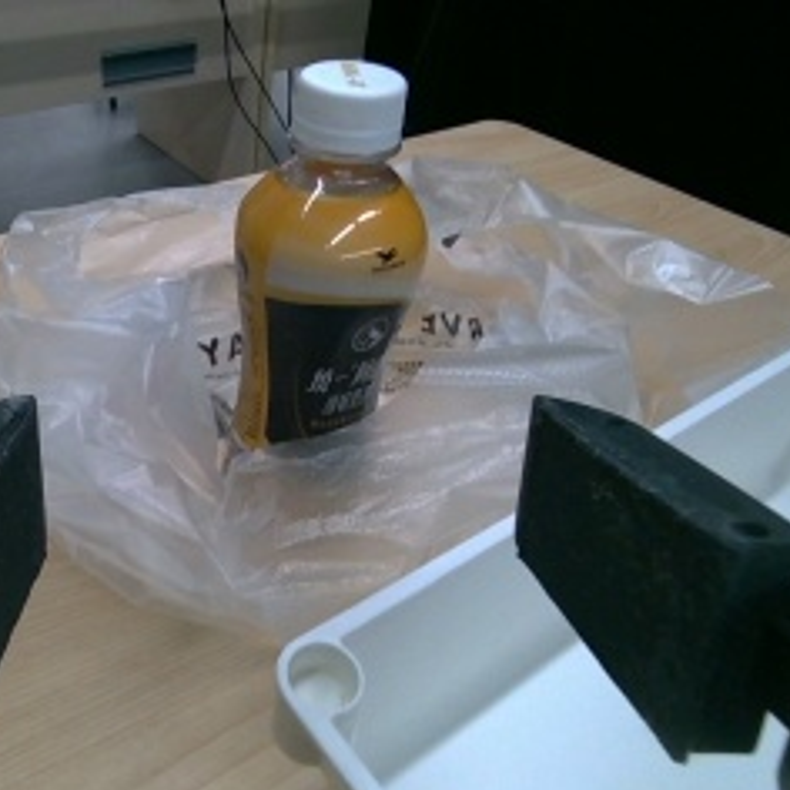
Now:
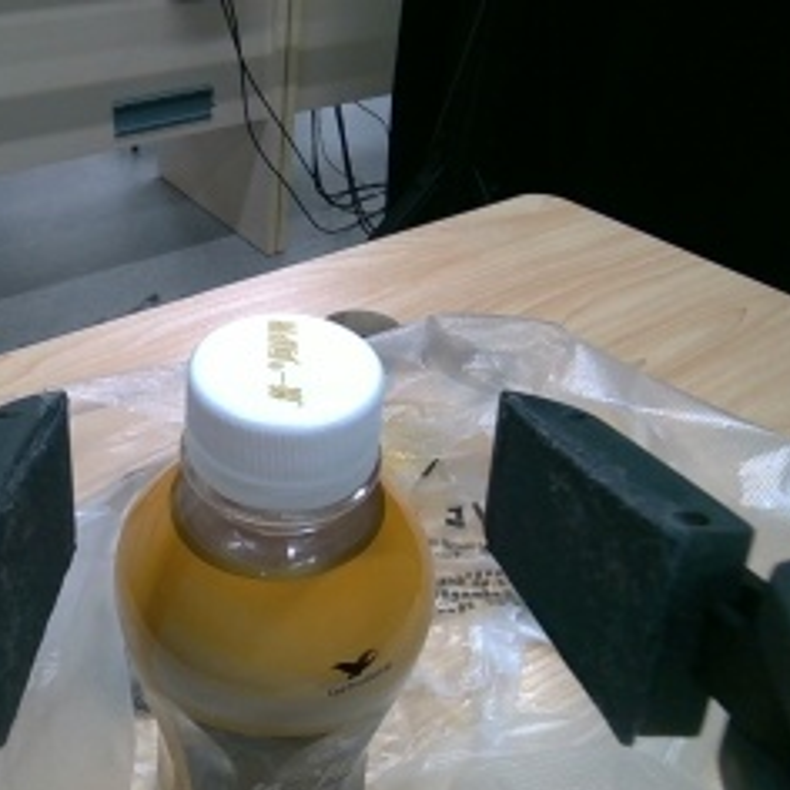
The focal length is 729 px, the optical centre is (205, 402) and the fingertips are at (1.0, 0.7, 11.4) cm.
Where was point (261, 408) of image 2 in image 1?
[344, 88]
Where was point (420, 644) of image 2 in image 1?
[420, 261]
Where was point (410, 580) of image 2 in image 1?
[415, 219]
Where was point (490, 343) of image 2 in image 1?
[457, 176]
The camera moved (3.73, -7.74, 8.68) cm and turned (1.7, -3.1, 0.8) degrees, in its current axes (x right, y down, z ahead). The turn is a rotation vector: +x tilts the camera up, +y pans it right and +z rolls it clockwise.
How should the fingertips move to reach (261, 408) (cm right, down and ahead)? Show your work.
Same point in image 1: (344, 88)
Lens distortion: small
Corrected for the turn = (344, 88) rotated by (-1.7, 3.1, -0.8) degrees = (379, 108)
Parallax in y = 108 − 408 = -300 px
Pixels from centre = 108 − 402 = -294 px
Depth = (focal length × move down − pixels from centre × move ahead) ÷ parallax = (729 × (-7.74) − (-294) × 8.68) ÷ (-300) = (-5642.46 − (-2551.92)) ÷ (-300) = -3090.54 ÷ (-300) = 10.3 cm
Right of the camera = (x − centre x) × depth ÷ focal length = (261 − 205) × 10.3 ÷ 729 = 0.8 cm
Down from the camera = (y − centre y) × depth ÷ focal length = (408 − 402) × 10.3 ÷ 729 = 0.1 cm
Offset = (right, down, depth) − fingertips = (0.8, 0.1, 10.3) − (1.0, 0.7, 11.4) = (-0.2, -0.6, -1.1) cm
Would closing now pinch that exact spot? yes
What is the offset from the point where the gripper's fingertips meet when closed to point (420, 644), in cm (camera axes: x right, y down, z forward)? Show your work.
Same point in image 1: (420, 261)
Lens distortion: small
Corrected for the turn = (420, 261) rotated by (-1.7, 3.1, -0.8) degrees = (460, 278)
Parallax in y = 278 − 644 = -366 px
Pixels from centre = 278 − 402 = -124 px
Depth = (focal length × move down − pixels from centre × move ahead) ÷ parallax = (729 × (-7.74) − (-124) × 8.68) ÷ (-366) = (-5642.46 − (-1076.32)) ÷ (-366) = -4566.14 ÷ (-366) = 12.5 cm
Right of the camera = (x − centre x) × depth ÷ focal length = (420 − 205) × 12.5 ÷ 729 = 3.7 cm
Down from the camera = (y − centre y) × depth ÷ focal length = (644 − 402) × 12.5 ÷ 729 = 4.1 cm
Offset = (right, down, depth) − fingertips = (3.7, 4.1, 12.5) − (1.0, 0.7, 11.4) = (2.7, 3.4, 1.1) cm
Would closing now pinch that exact spot? no
